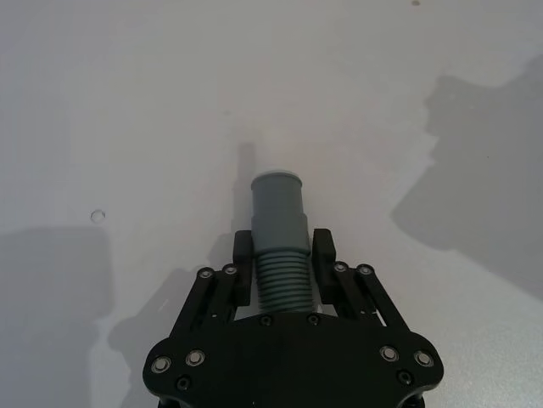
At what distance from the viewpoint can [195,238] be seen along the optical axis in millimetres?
178

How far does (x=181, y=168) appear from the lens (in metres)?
0.193

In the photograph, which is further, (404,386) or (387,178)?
(387,178)

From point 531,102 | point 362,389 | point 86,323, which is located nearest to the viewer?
point 362,389

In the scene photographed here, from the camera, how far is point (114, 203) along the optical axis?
18.5 centimetres

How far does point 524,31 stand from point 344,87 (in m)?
0.129

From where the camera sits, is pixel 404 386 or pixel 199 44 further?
pixel 199 44

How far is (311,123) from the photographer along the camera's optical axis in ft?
0.659

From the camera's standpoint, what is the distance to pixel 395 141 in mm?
195

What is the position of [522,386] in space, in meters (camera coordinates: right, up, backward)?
(0.115, -0.083, -0.151)

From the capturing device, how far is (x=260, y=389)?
0.094 meters

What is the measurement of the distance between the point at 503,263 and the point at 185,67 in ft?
0.723

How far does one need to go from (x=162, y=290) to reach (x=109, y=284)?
27mm

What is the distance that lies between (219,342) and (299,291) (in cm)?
5.5

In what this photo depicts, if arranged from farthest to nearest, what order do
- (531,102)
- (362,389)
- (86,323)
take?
(531,102), (86,323), (362,389)

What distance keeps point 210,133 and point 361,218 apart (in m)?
0.101

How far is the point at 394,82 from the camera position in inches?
8.23

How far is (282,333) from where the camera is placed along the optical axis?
111mm

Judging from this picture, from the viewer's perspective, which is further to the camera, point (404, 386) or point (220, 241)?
point (220, 241)

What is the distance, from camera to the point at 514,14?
0.226 meters

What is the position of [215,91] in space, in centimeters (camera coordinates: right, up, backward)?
(-3.5, 7.3, -21.3)

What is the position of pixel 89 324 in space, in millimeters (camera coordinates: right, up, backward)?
(-88, -58, -160)

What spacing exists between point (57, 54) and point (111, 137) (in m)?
0.082
